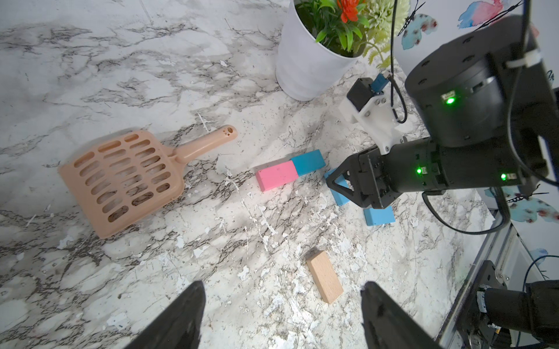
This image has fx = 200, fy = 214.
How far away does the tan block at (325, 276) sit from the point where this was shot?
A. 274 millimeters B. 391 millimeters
A
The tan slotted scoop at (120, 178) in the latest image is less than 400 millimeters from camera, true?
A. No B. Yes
B
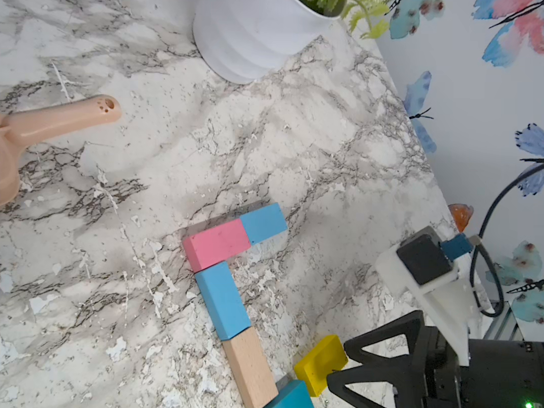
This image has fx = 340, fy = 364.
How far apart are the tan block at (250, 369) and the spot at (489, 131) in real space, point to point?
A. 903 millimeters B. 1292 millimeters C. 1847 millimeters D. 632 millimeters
D
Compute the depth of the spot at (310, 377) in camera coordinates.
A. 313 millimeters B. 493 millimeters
A
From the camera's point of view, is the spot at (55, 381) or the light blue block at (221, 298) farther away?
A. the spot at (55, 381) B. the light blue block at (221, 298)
B
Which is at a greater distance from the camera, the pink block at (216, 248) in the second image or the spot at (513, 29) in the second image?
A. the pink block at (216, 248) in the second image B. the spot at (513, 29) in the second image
B
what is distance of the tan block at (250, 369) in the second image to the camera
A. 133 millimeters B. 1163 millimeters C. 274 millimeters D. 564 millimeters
C
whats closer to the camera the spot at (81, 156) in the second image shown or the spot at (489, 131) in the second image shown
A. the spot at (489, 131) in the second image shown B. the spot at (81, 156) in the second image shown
B
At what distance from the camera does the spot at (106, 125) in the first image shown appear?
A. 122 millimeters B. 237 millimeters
B
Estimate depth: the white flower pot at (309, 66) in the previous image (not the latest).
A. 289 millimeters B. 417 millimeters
A
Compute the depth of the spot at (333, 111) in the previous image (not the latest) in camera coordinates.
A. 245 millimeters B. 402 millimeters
B
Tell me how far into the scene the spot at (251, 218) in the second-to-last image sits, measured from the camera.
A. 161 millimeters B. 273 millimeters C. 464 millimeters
B
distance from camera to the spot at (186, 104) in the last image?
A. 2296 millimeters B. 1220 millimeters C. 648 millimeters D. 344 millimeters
D
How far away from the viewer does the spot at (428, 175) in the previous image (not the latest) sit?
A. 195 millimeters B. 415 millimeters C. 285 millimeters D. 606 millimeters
A
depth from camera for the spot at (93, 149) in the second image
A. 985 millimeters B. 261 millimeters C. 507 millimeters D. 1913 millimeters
B
